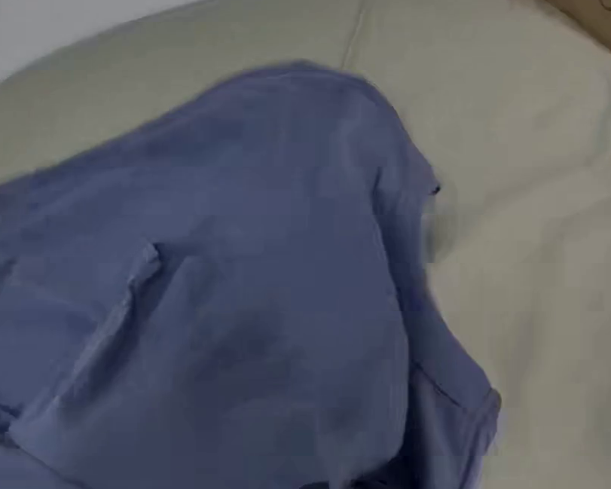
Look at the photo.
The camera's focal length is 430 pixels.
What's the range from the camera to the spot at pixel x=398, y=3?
59.4 centimetres from the camera.
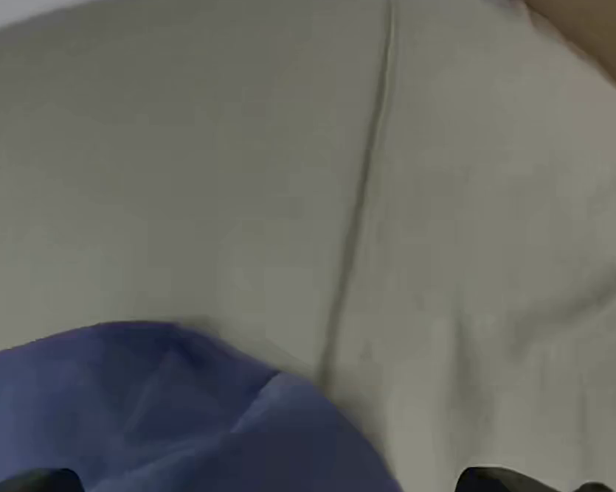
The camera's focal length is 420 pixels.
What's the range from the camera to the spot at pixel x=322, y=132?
30.6 centimetres from the camera.
